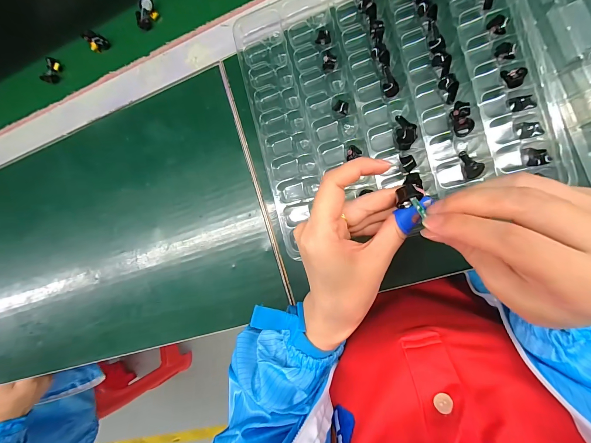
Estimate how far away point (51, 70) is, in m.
0.372
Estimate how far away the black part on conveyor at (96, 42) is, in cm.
36.4
